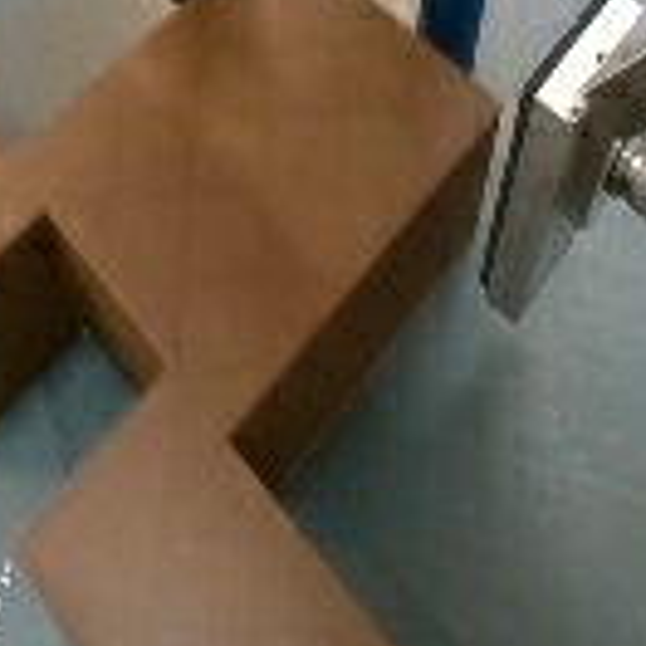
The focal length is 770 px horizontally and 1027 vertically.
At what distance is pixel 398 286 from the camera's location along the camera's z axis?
14.3 centimetres

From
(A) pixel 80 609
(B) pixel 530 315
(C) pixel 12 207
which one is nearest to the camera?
(A) pixel 80 609

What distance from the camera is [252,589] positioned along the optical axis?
10.6cm

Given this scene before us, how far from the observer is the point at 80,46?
188 millimetres

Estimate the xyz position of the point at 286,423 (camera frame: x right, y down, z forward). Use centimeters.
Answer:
(-0.6, 1.3, 13.1)

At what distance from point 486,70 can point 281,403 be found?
96 millimetres

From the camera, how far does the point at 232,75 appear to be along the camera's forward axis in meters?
0.144

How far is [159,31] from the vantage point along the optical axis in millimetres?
149

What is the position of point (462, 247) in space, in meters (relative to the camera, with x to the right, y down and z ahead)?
(0.029, -0.012, 0.161)

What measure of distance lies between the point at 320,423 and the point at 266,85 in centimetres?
4.9

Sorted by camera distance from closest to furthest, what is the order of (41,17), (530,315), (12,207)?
(12,207) < (530,315) < (41,17)

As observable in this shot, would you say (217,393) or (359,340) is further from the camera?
(359,340)

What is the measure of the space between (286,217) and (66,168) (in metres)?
0.041

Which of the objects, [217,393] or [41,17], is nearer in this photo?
[217,393]

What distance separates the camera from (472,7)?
0.550ft

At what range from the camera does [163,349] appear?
0.120 metres

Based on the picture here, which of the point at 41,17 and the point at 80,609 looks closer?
the point at 80,609

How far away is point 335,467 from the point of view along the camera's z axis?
0.146 metres

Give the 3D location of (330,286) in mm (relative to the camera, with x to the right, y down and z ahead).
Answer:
(1, -5, 125)

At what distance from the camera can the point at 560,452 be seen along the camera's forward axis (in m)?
0.147

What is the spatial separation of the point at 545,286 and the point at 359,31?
5.6cm

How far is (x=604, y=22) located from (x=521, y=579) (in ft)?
0.238
